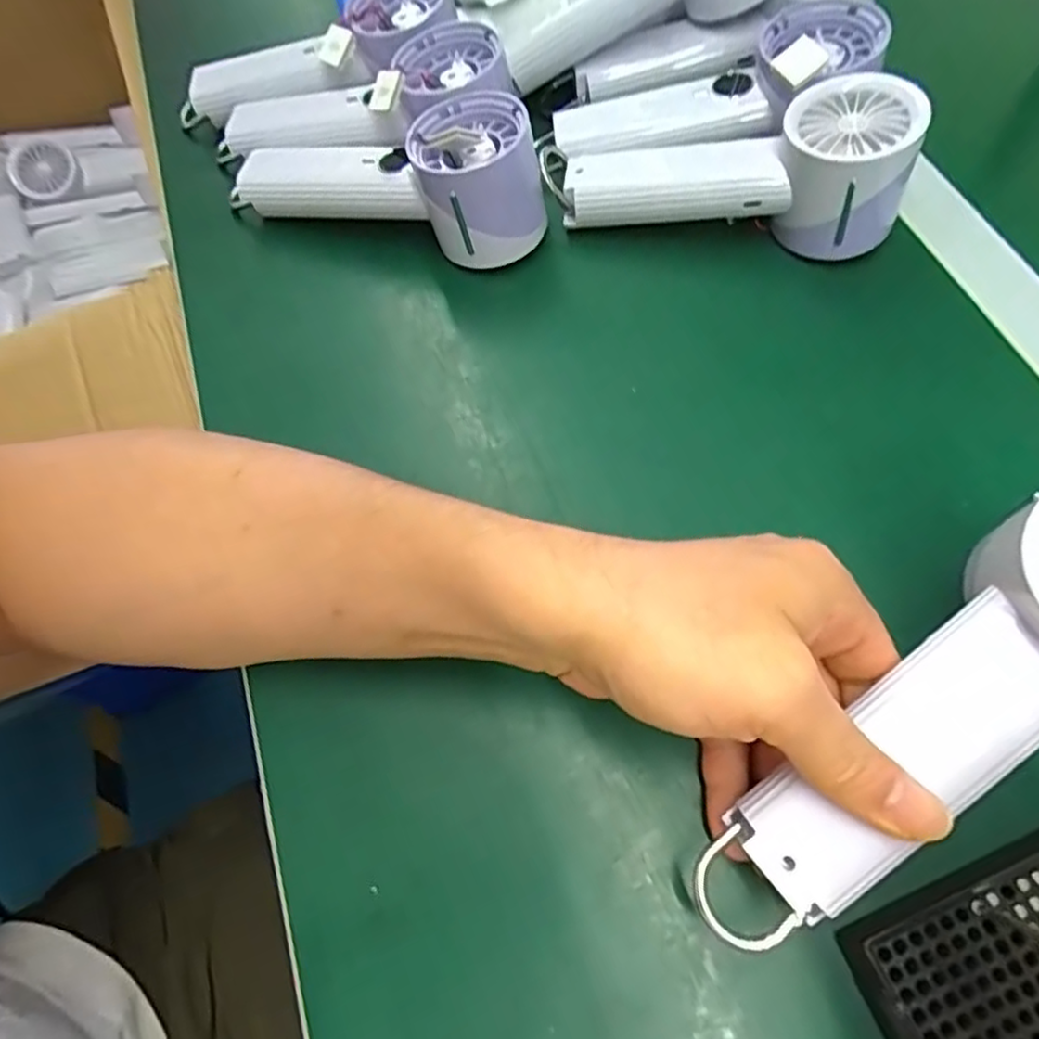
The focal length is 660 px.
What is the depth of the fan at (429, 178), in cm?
36.3
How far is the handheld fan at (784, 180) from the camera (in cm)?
35.4
